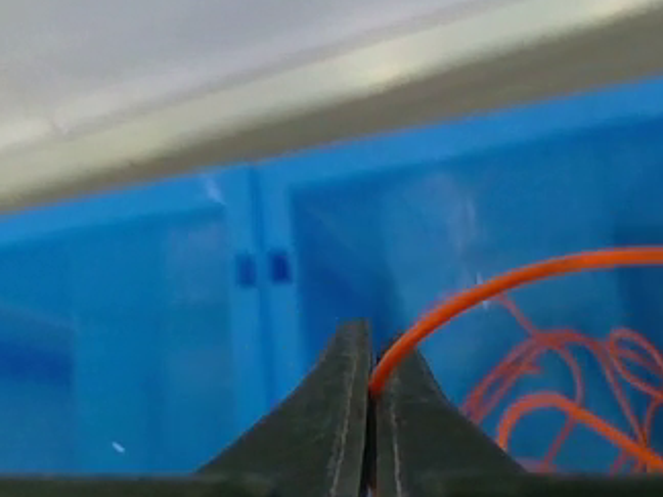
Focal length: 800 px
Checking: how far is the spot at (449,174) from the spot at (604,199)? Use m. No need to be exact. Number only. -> 0.07
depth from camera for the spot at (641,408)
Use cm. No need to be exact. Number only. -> 30
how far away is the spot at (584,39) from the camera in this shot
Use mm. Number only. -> 371
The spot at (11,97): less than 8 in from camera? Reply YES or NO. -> NO
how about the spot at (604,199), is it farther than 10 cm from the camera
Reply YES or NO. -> YES
